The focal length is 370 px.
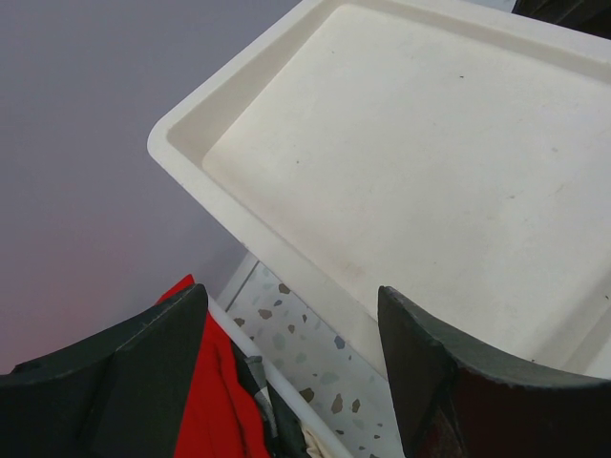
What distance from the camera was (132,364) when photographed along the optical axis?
85 millimetres

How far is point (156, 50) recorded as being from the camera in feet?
1.028

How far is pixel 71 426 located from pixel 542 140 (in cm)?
21.4

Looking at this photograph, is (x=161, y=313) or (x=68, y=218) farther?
(x=68, y=218)

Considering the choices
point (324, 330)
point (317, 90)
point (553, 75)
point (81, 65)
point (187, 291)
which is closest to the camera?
point (187, 291)

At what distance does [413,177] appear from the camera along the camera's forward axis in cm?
20.3

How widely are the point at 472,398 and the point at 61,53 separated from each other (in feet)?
1.073

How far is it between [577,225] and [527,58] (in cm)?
10.0

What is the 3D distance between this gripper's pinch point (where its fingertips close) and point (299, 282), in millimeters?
20

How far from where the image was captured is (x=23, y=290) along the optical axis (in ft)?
1.025

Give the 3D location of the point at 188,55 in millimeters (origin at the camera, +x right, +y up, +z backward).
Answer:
(-113, 161, -338)

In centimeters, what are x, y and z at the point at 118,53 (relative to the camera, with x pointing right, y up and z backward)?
(-15.3, 14.1, -29.2)

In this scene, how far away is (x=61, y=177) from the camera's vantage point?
0.298 meters

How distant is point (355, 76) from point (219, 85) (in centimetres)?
9.1

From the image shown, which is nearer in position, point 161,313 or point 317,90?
point 161,313

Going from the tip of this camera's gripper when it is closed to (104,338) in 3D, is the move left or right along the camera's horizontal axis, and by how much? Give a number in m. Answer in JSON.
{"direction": "left", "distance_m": 0.042}

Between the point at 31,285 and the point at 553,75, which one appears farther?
the point at 31,285

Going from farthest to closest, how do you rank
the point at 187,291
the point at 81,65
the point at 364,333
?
the point at 81,65 > the point at 364,333 > the point at 187,291

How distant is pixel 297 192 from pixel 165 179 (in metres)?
0.206

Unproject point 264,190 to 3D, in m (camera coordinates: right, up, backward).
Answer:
(-0.029, 0.026, -0.234)

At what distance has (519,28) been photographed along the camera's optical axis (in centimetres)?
20.3

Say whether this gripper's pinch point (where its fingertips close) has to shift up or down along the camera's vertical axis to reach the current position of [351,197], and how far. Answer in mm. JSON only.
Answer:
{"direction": "up", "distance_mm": 44}

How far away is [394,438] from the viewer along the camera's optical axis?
0.372 meters

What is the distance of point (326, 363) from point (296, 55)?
1.045 feet

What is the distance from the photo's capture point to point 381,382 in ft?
1.298

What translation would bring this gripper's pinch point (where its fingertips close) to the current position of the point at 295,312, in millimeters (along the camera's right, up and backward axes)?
(-12, -74, -310)

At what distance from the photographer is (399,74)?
0.230 meters
